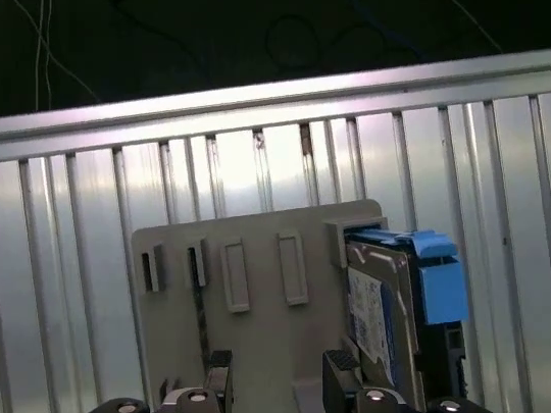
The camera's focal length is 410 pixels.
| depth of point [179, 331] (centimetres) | 33 |
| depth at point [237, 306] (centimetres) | 32 |
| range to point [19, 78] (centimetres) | 112 |
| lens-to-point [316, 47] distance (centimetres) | 117 |
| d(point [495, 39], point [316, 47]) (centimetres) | 52 |
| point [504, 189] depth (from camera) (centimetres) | 35 |
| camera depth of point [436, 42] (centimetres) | 119 |
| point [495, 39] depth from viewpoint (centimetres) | 120 |
